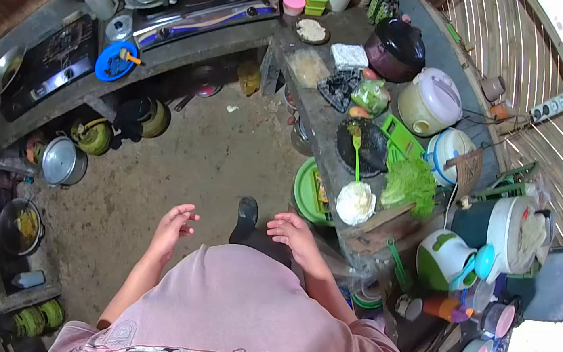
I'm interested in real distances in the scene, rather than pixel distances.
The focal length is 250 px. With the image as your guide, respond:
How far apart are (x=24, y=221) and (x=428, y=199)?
110.85 inches

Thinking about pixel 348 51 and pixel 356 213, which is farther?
pixel 348 51

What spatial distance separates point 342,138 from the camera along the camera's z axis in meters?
0.984

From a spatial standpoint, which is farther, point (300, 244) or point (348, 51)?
point (348, 51)

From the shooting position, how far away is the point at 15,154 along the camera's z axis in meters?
1.146

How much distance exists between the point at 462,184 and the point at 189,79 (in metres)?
1.839

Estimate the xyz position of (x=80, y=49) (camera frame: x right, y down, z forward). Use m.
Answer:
(-0.969, -0.650, 0.806)

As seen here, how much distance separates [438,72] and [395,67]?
0.724 feet

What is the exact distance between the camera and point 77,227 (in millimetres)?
1366

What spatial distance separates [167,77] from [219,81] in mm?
391

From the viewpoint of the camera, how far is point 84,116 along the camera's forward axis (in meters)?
1.251

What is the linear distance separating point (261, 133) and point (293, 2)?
0.922m

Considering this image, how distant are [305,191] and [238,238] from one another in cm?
45.7

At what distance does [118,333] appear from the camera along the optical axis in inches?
8.19

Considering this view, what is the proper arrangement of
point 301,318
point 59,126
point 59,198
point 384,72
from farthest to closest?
point 59,198, point 59,126, point 384,72, point 301,318

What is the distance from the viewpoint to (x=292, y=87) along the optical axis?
3.490 ft

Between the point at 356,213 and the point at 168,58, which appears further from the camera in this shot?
the point at 168,58

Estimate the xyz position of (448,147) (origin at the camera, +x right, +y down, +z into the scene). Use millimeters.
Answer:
(752, -123, 914)

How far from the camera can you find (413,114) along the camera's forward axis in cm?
101.6

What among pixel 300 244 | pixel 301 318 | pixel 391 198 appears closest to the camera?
pixel 301 318

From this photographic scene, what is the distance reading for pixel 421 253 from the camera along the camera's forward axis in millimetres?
671

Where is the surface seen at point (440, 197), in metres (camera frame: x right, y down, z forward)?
(0.787, 0.104, 1.027)

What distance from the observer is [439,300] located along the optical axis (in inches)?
26.03
